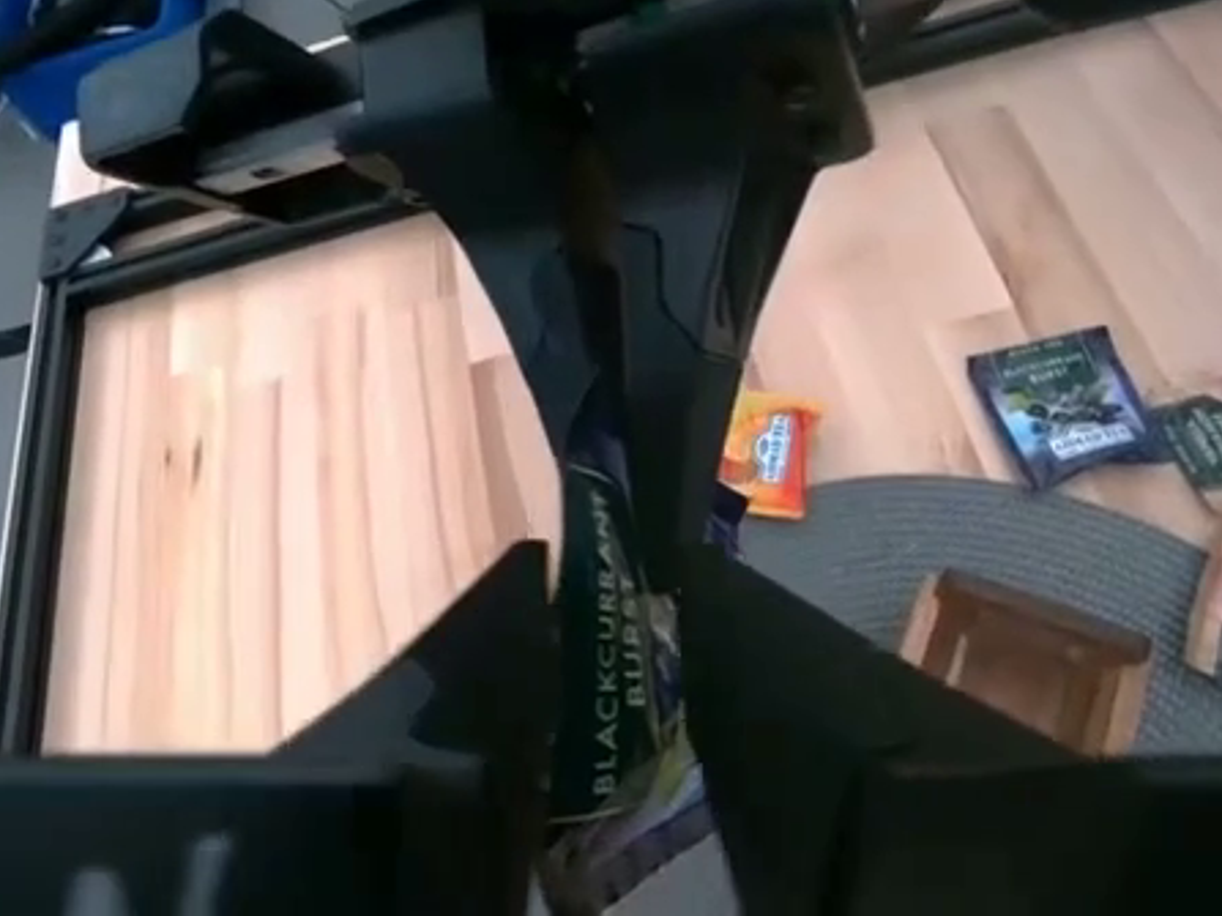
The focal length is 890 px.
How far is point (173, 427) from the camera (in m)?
0.52
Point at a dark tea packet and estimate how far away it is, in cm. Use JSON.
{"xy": [1059, 395], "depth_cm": 40.9}
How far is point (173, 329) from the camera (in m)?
0.55
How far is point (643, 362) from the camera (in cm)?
12.5
